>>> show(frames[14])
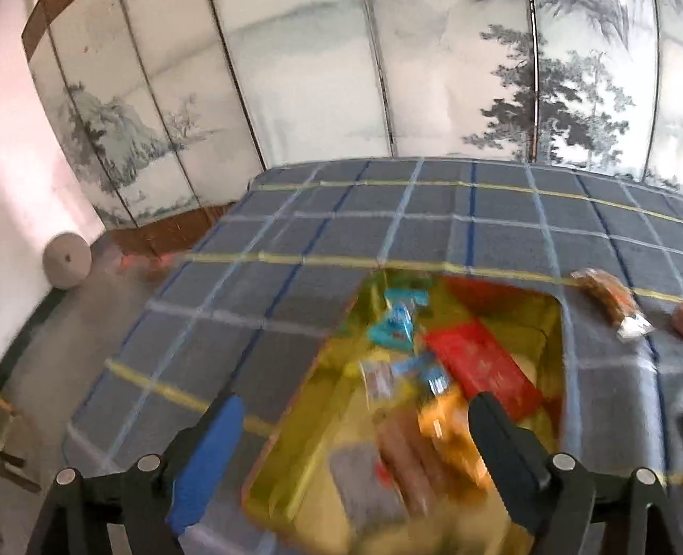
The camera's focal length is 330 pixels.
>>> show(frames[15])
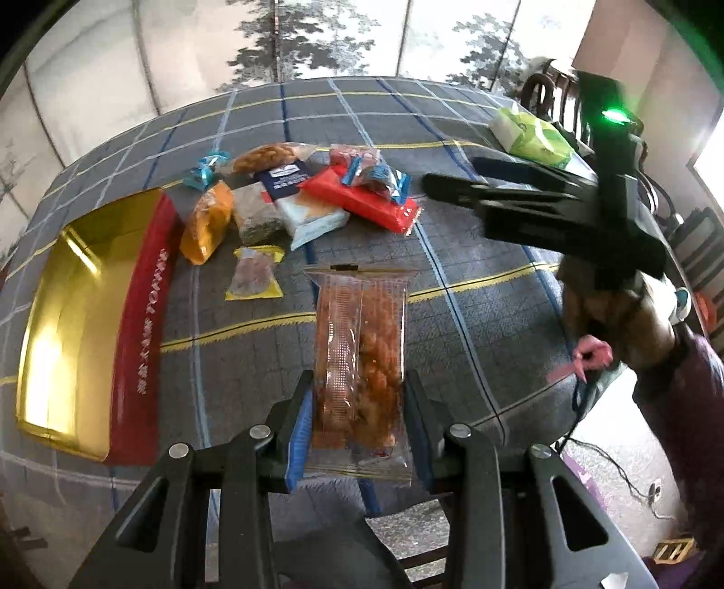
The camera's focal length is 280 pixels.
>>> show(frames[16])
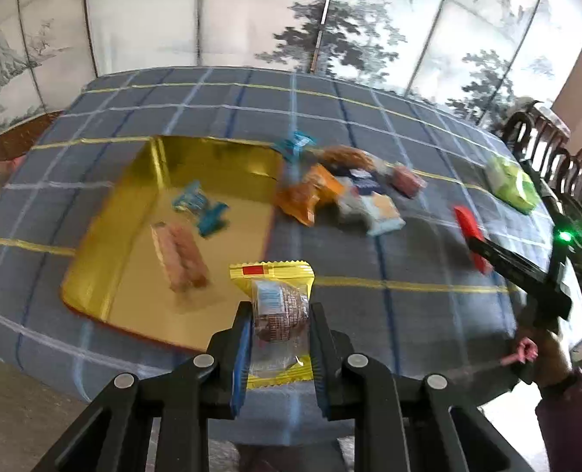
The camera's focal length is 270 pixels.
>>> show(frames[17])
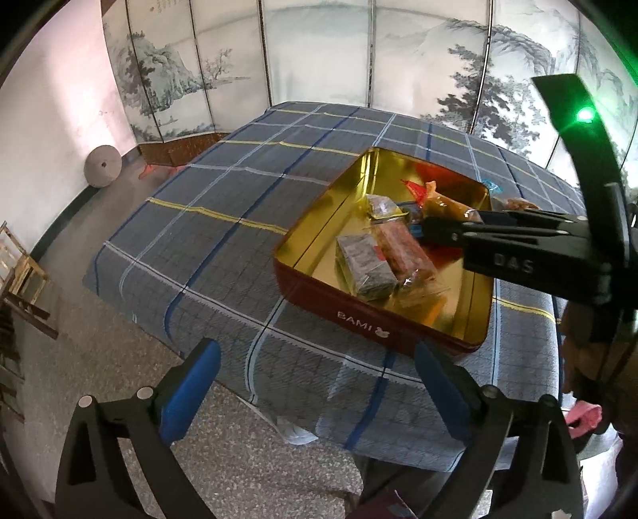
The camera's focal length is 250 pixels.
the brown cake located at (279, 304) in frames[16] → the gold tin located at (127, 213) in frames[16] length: 26.6 cm
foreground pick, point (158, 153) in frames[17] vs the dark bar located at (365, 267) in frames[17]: the dark bar located at (365, 267) in frames[17]
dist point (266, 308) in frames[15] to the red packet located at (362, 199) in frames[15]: 12.3 cm
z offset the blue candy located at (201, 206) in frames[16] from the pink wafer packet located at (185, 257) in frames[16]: 3.9 cm
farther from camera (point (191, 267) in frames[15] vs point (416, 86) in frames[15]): point (416, 86) in frames[15]
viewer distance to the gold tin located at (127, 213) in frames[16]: 28.2 cm
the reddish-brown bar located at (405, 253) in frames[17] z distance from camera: 22.7 cm
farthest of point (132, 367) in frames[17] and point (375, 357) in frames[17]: point (132, 367) in frames[17]
